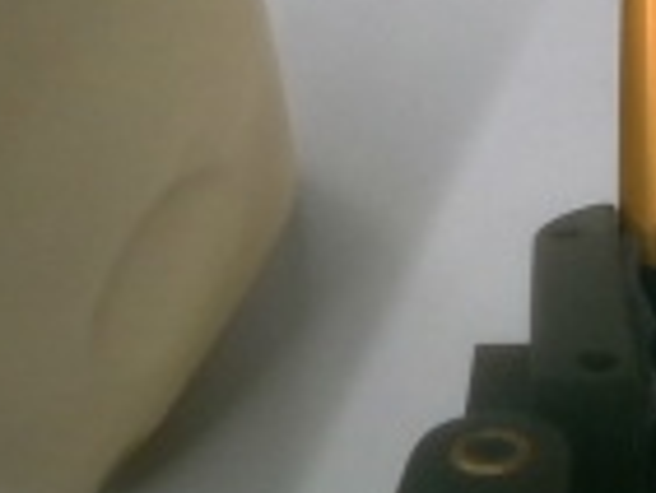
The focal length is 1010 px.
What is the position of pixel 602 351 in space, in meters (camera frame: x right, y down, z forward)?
(0.019, 0.008, 0.070)

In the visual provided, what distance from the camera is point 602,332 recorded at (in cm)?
7.2

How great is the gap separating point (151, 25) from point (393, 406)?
8.6 centimetres

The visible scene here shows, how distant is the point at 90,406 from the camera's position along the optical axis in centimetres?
13.5

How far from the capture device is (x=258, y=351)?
0.586ft

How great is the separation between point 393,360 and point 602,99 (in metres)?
0.067

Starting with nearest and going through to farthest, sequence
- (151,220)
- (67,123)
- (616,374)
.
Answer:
1. (616,374)
2. (67,123)
3. (151,220)

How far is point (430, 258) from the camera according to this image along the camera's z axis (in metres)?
0.183

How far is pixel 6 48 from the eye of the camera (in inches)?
3.56

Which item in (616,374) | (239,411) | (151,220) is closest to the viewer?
(616,374)

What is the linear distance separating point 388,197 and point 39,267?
0.089 meters

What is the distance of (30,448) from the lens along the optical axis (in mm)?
133

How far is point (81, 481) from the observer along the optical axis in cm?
15.3

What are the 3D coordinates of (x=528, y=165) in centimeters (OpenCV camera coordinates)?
(3.8, -1.5, 18.9)

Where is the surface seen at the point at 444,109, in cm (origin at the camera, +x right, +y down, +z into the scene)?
(2.3, -2.7, 19.5)

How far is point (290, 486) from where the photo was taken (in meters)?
0.169

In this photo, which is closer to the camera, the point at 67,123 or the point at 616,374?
the point at 616,374

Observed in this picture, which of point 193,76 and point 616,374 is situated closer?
point 616,374

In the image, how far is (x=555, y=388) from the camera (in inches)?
2.69

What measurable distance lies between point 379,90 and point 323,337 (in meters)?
0.051

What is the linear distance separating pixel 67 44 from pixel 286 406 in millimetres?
91

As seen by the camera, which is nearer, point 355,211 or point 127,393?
point 127,393
